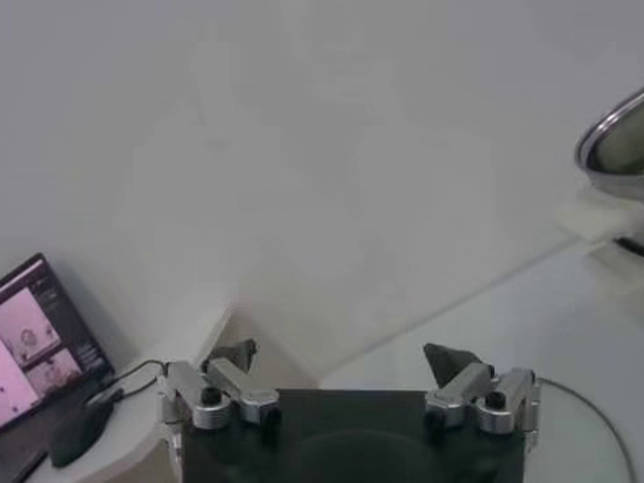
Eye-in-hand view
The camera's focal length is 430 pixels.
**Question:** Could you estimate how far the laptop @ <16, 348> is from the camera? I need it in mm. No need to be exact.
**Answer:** 786 mm

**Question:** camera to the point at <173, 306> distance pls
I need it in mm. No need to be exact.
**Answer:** 775 mm

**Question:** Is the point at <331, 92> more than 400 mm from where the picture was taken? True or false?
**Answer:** True

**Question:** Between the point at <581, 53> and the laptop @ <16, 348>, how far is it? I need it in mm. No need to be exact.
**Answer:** 1050 mm

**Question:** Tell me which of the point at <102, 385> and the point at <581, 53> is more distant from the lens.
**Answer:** The point at <102, 385>

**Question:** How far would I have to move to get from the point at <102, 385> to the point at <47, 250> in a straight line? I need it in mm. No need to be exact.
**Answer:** 257 mm

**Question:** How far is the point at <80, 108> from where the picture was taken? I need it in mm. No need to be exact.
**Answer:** 683 mm

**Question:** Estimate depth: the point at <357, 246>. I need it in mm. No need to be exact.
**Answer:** 714 mm

